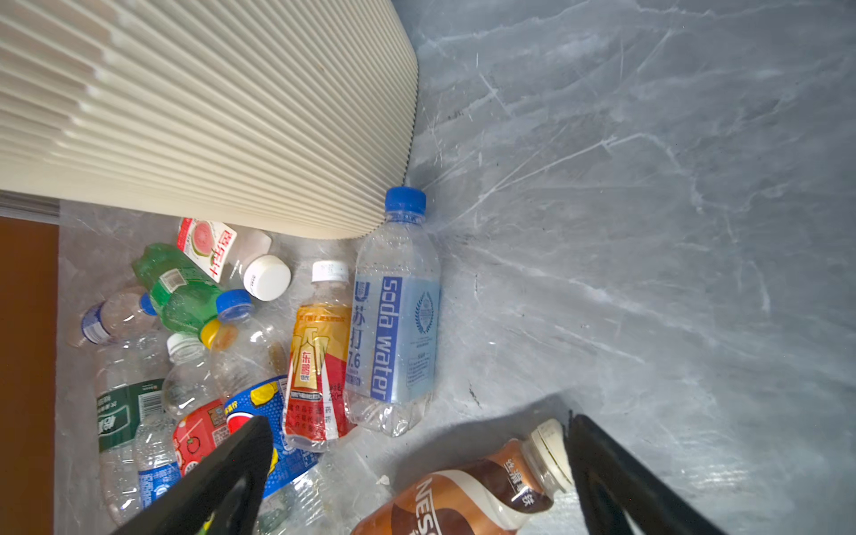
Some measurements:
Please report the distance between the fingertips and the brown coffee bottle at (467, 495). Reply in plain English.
Straight-line range from the fingertips to the brown coffee bottle at (467, 495): 122 mm.

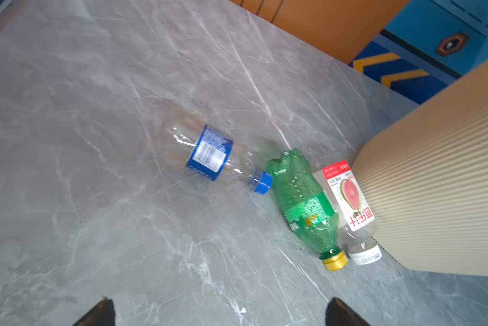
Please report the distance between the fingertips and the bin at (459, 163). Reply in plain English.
Straight-line range from the fingertips to the bin at (459, 163): 305 mm.

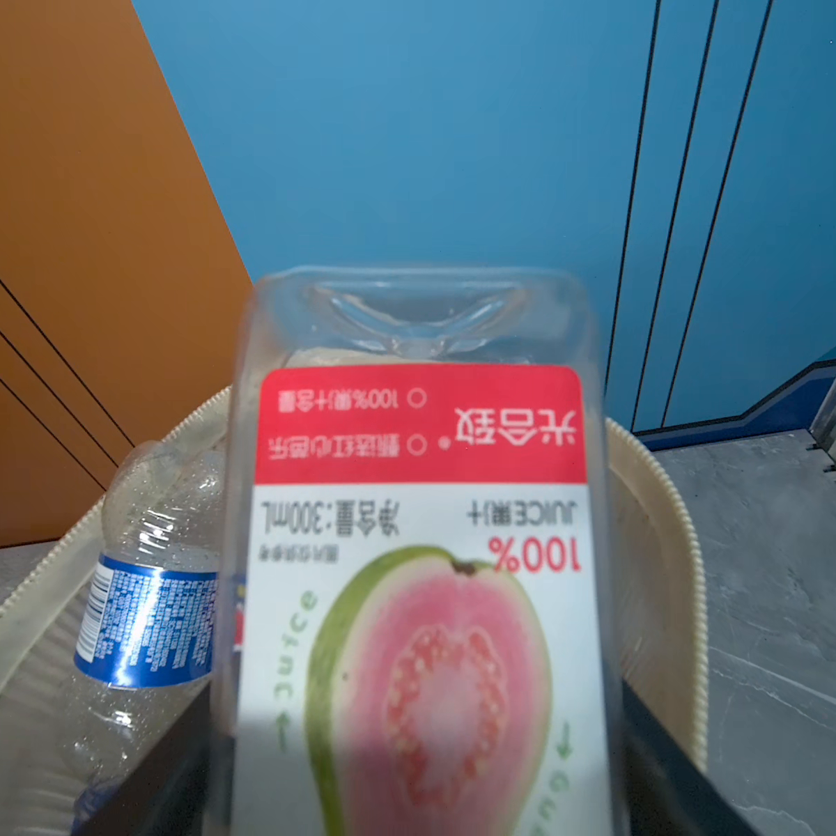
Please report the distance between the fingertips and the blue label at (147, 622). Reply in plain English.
Straight-line range from the fingertips to the blue label at (147, 622): 147 mm.

